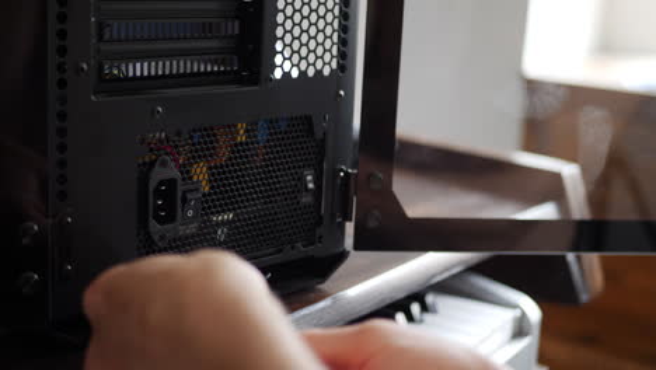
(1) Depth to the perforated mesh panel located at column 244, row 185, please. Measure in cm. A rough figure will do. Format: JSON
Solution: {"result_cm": 100}
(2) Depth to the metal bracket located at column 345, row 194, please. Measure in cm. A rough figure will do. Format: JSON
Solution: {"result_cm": 106}
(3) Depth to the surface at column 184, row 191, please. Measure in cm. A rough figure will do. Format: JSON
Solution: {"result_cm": 96}
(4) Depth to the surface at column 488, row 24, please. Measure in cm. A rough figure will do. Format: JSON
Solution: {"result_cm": 110}
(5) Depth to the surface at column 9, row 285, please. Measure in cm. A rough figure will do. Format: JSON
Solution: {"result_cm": 91}
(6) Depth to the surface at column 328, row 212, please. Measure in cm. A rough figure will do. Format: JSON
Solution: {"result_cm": 106}
